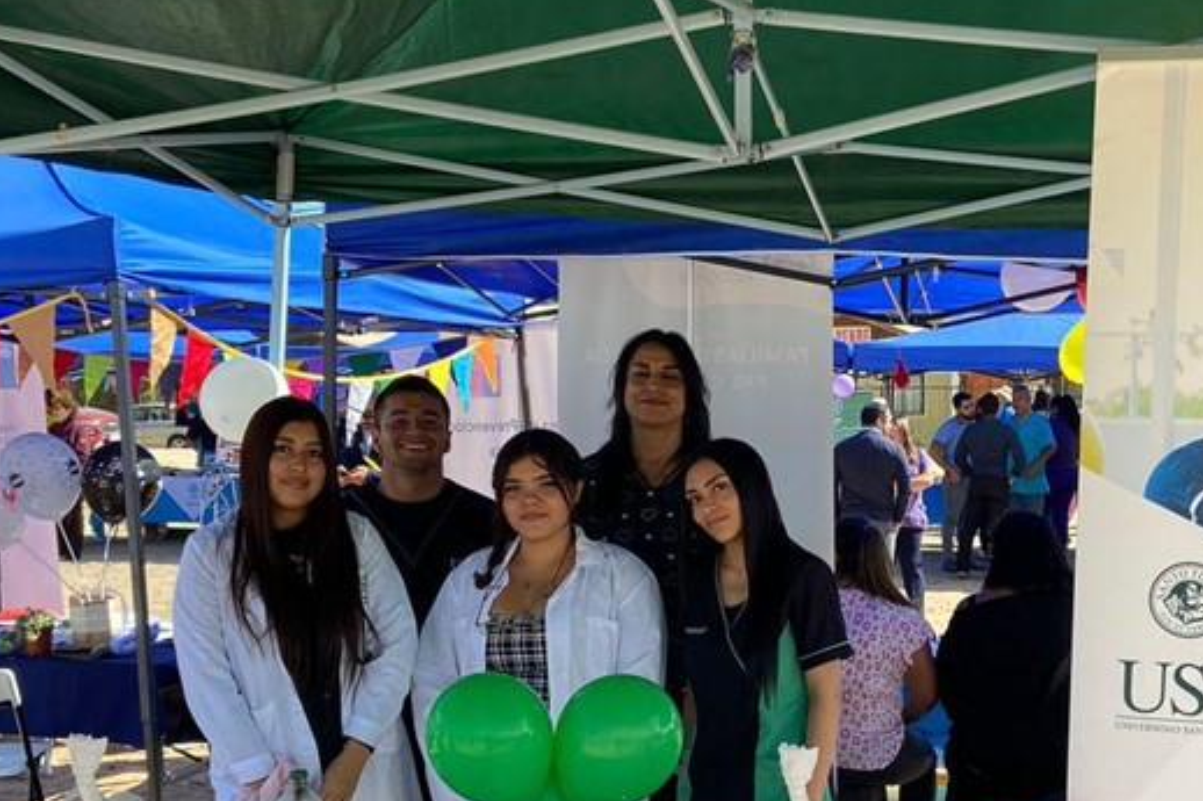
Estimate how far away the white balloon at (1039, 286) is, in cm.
728.9
